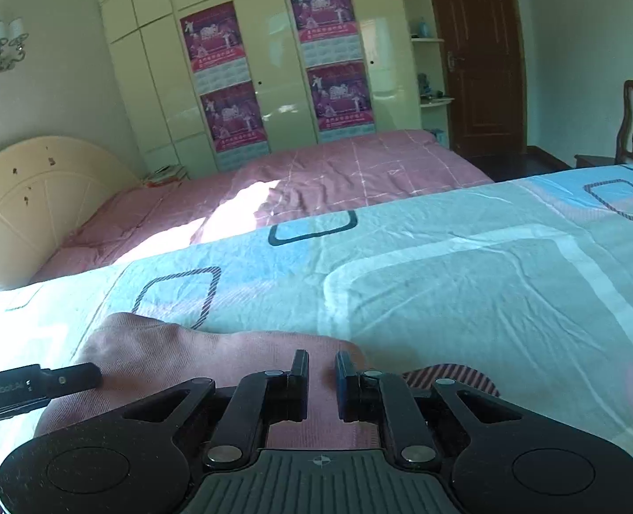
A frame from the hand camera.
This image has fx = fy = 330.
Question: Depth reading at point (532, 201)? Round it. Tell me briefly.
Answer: Looks like 33cm.

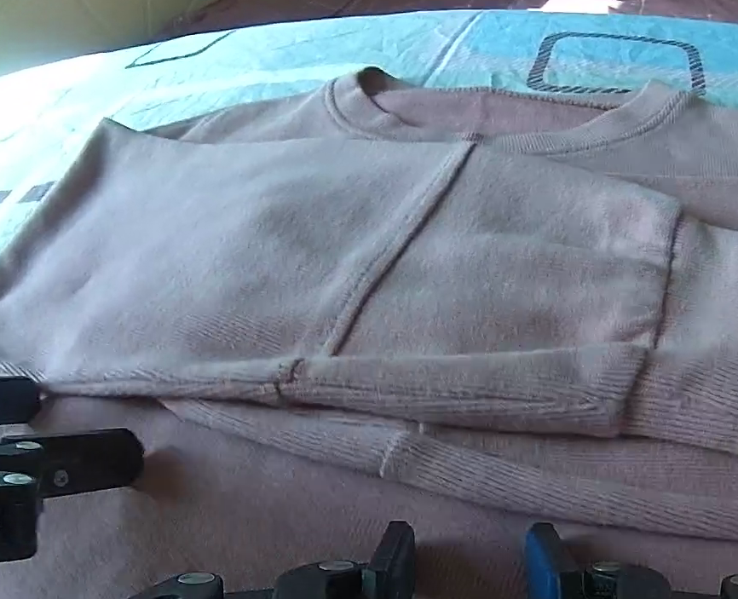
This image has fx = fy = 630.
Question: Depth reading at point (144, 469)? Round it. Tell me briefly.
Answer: Looks like 19cm.

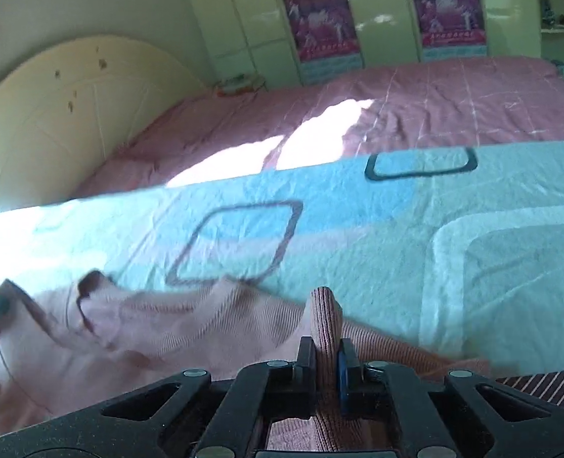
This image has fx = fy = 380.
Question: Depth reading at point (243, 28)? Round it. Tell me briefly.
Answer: Looks like 220cm.

